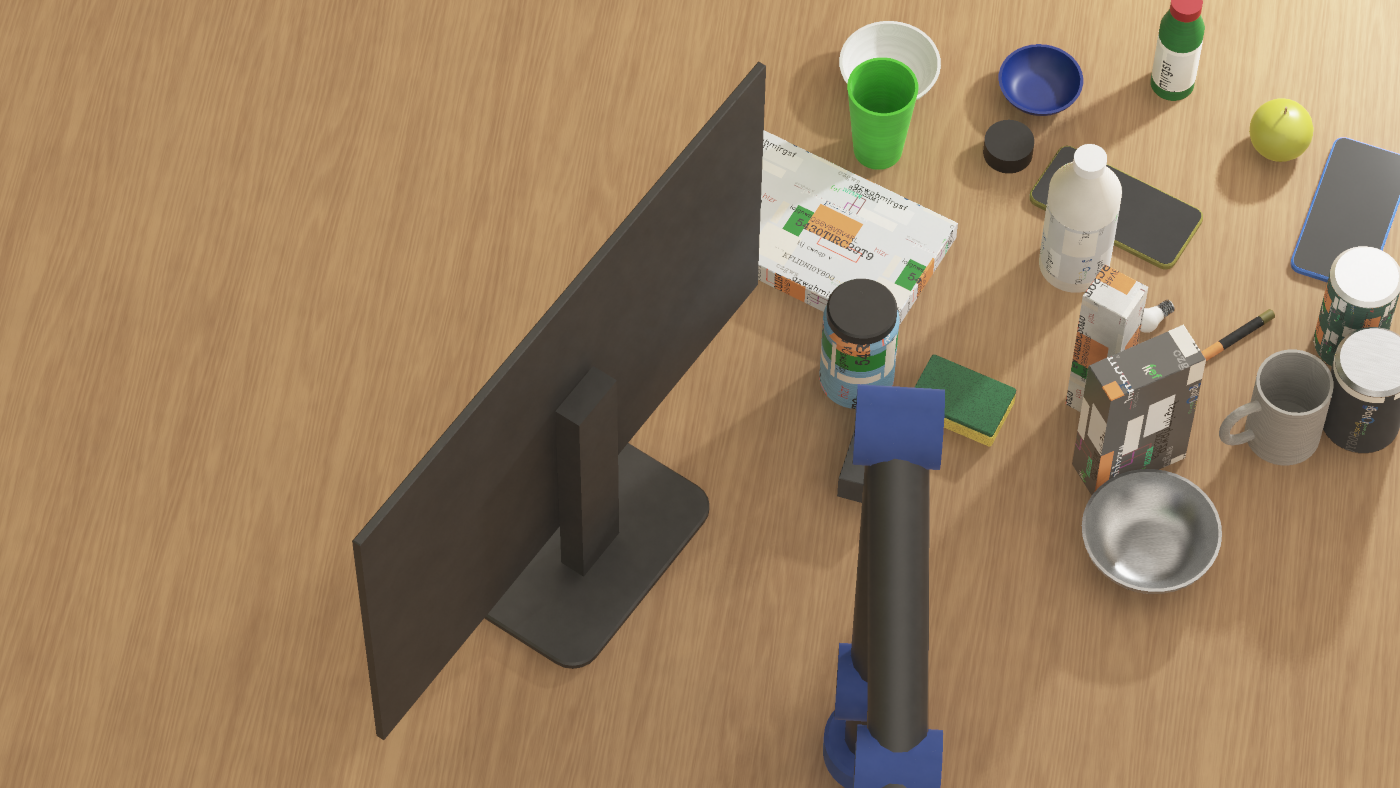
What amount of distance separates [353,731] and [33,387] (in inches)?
18.48

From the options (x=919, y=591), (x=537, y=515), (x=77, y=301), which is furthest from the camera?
(x=77, y=301)

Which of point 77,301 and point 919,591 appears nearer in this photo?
point 919,591

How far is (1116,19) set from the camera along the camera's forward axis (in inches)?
166.48

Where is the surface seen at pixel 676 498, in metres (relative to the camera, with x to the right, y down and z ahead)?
(-0.021, 0.095, 3.940)

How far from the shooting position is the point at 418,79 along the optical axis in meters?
4.18

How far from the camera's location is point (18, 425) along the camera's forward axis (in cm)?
398.4

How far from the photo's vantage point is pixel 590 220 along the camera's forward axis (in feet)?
13.46

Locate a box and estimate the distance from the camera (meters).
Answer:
(1105,325), 3.858 meters

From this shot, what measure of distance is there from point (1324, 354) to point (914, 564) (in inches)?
26.30

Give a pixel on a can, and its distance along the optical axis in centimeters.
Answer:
[1356,297], 392.4 centimeters

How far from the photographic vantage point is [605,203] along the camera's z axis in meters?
4.11

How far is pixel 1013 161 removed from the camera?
13.511 ft

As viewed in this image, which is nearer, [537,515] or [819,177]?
[537,515]

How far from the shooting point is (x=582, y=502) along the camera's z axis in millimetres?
3782

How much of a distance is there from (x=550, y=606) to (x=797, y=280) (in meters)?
0.40

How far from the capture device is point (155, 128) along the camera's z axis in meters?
4.15

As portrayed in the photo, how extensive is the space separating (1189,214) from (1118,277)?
0.28 metres

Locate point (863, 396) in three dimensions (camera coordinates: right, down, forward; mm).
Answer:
(132, 2, 3490)
